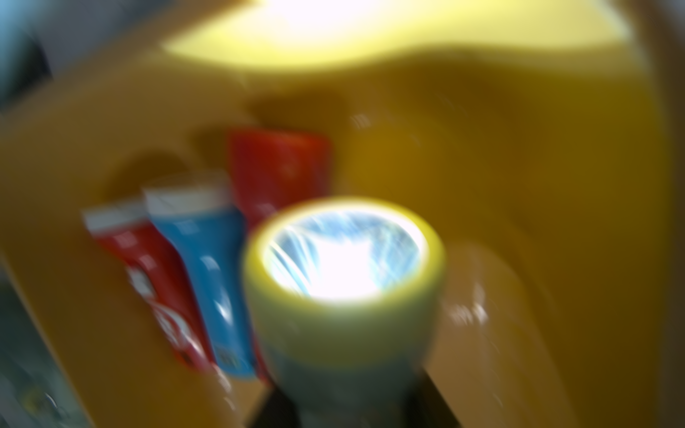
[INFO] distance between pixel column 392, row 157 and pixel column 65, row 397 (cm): 40.0
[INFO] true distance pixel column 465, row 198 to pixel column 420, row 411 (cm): 8.1
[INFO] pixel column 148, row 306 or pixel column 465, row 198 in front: pixel column 465, row 198
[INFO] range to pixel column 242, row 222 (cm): 12.2
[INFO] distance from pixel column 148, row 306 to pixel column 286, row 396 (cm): 15.2
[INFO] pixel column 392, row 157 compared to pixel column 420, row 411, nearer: pixel column 420, row 411
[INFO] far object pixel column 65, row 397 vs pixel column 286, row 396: pixel column 65, row 397
